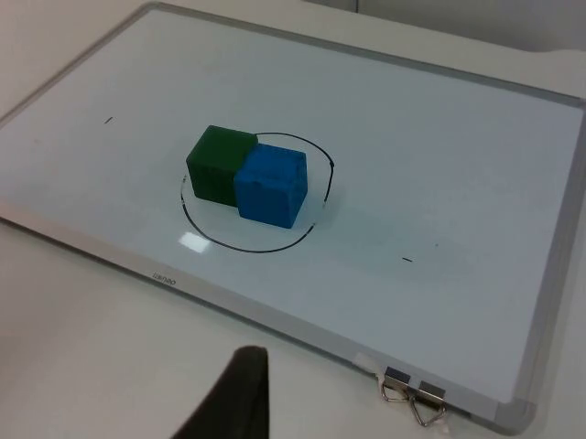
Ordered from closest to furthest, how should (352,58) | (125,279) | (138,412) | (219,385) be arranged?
1. (219,385)
2. (138,412)
3. (125,279)
4. (352,58)

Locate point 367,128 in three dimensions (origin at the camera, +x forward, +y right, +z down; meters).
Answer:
(0.582, 0.079, -0.112)

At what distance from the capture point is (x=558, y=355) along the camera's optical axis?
414 millimetres

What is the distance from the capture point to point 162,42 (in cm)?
70.9

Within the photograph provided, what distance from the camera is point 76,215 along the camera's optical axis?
52.1 centimetres

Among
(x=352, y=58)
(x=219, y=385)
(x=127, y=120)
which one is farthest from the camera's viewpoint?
(x=352, y=58)

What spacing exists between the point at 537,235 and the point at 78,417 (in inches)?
15.41

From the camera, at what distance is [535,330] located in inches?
16.67

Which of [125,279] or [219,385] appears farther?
[125,279]

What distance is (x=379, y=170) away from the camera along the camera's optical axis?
1.777ft

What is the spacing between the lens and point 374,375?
0.407 m

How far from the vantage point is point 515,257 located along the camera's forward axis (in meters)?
0.467

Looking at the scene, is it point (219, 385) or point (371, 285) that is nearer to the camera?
point (219, 385)

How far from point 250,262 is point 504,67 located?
39.9cm

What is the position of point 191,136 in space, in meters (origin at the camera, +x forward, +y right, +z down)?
(0.587, -0.105, -0.104)

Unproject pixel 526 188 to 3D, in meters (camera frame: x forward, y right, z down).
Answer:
(0.518, 0.216, -0.043)

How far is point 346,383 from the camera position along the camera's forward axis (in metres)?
0.404

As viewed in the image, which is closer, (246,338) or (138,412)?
(138,412)

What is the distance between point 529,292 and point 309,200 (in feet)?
0.663

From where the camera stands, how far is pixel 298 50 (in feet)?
2.241

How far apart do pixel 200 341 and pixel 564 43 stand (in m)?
0.582

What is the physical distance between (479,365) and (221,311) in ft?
0.656

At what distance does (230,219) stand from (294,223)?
0.059m
